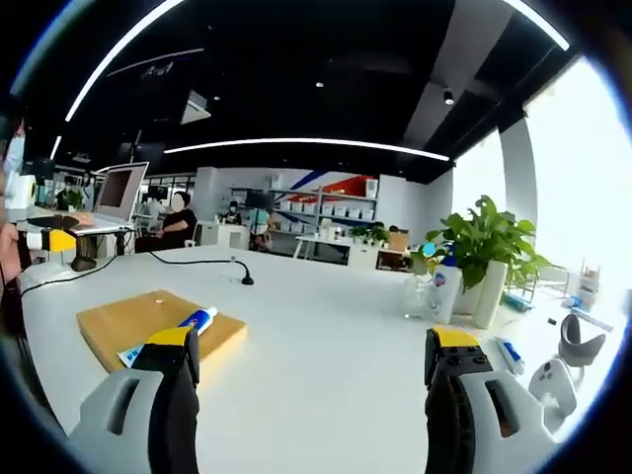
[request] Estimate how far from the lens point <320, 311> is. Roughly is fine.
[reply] 0.46 m.
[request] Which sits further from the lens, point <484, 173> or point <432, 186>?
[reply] Point <432, 186>.
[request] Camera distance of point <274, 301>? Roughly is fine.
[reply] 0.48 m.
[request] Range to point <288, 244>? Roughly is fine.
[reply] 5.24 m.
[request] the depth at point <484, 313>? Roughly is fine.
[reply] 0.36 m.
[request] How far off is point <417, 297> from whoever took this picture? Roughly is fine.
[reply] 0.46 m.
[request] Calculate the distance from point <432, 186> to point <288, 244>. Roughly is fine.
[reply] 3.92 m.
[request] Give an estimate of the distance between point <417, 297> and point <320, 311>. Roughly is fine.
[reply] 0.24 m.
